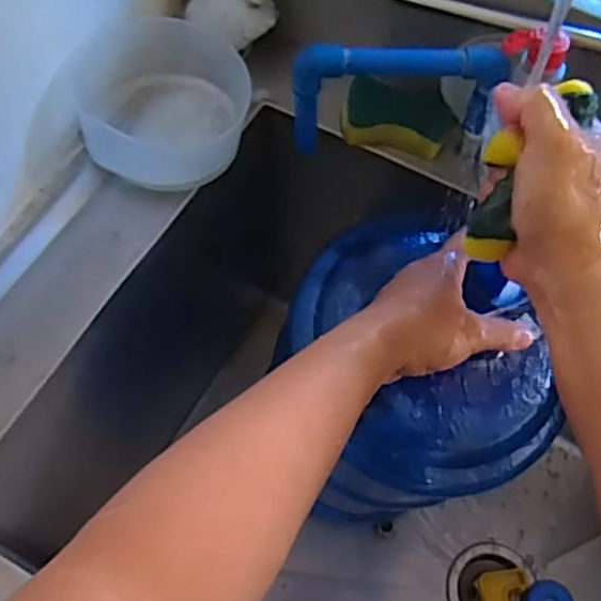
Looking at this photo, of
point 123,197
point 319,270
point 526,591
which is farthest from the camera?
point 526,591

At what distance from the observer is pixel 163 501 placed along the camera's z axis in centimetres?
27.6

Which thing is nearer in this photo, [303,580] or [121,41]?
[121,41]

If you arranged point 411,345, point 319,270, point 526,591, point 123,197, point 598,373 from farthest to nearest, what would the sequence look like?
point 526,591 → point 123,197 → point 319,270 → point 411,345 → point 598,373

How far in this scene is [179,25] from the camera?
2.196 feet

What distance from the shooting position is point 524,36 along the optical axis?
533mm

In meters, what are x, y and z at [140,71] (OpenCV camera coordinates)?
(-0.150, -0.216, 0.666)

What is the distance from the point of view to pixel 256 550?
288 millimetres

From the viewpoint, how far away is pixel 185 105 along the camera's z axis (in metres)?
0.66

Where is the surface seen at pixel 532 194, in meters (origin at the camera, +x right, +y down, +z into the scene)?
(0.121, -0.055, 0.355)

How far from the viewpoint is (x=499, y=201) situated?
1.231 feet

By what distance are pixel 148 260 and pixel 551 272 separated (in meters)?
0.37

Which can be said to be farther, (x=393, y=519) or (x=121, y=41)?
(x=393, y=519)

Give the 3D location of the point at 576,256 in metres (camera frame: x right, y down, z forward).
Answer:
(0.142, -0.022, 0.348)

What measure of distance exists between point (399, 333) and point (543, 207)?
10.6 cm

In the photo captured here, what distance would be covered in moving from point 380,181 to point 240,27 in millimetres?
269

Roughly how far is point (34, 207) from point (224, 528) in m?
0.41

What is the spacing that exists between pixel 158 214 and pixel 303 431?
1.120 ft

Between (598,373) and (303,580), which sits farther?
(303,580)

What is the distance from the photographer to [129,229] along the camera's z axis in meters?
0.61

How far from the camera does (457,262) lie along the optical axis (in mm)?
446

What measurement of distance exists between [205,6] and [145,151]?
156 millimetres

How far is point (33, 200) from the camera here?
0.60 m
